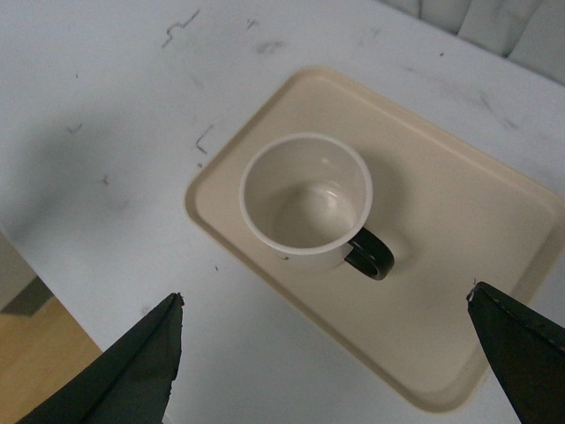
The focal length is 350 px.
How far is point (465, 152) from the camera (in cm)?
34.1
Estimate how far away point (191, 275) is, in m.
0.329
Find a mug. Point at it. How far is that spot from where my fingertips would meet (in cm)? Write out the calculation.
Where the fingertips would meet: pixel (310, 295), depth ≈ 10.0 cm
Mug: pixel (306, 185), depth ≈ 33.3 cm
Forward = object depth - fingertip depth = 33.3 - 10.0 = 23.3 cm
Right of the fingertips ≈ 1.5 cm
Down from the fingertips ≈ -5.2 cm
Distance = √(forward² + right² + down²) = √(23.3² + 1.5² + (-5.2)²) = 23.9 cm
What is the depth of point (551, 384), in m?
0.071
